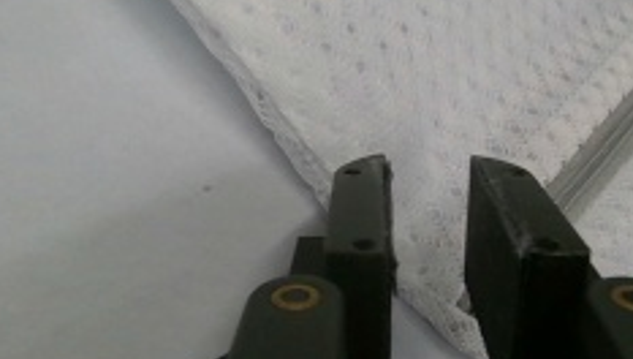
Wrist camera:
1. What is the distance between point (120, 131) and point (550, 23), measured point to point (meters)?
Around 0.107 meters.
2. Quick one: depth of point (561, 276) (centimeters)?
Depth: 7.2 centimeters.
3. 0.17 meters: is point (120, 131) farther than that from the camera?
No
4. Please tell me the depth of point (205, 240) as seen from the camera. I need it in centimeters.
10.6 centimeters from the camera.
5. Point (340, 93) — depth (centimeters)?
Estimated at 11.8 centimeters.
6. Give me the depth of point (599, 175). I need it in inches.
5.3 inches from the camera.
